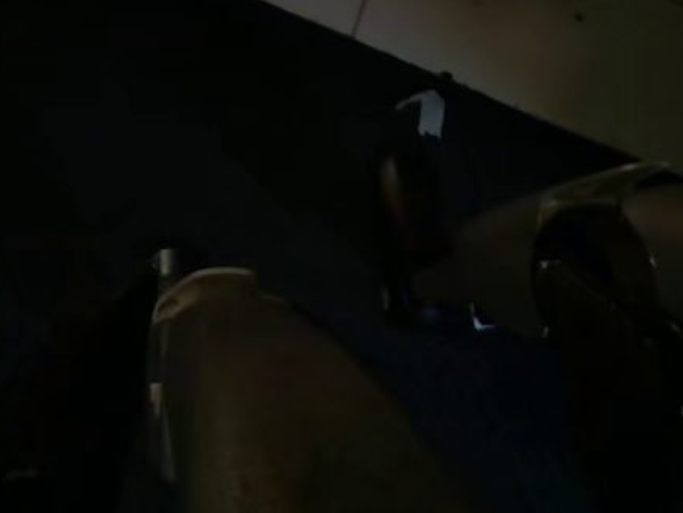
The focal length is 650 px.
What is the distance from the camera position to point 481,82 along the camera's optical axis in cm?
68.1

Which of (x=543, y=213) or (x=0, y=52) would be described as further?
(x=0, y=52)

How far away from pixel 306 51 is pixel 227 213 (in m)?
0.180

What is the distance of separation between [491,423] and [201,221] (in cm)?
39.8

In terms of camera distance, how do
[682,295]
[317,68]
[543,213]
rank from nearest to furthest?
[682,295], [543,213], [317,68]

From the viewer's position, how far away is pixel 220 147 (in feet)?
2.044

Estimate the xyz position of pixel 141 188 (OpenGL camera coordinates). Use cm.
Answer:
(-19.3, 6.6, -61.0)

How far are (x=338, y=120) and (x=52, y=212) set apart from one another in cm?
29.1

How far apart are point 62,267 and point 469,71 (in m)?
0.456

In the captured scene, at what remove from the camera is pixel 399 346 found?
2.304ft

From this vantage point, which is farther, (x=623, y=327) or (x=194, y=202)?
(x=194, y=202)

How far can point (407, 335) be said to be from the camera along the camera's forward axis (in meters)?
0.704

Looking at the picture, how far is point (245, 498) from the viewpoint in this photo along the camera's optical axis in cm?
12.5

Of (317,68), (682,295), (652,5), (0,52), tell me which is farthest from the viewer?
(652,5)

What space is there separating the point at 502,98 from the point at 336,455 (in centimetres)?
62.4

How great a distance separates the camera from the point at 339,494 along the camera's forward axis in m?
0.117

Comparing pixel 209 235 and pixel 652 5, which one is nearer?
pixel 209 235

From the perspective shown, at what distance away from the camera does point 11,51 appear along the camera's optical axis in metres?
0.558

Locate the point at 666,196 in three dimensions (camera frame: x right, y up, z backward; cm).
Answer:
(16.9, 3.2, -34.1)

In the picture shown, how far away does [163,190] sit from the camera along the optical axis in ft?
2.021

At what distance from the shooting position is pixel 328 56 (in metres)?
0.636

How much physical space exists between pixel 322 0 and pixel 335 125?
0.123m

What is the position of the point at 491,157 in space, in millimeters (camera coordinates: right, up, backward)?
(161, 108, -696)
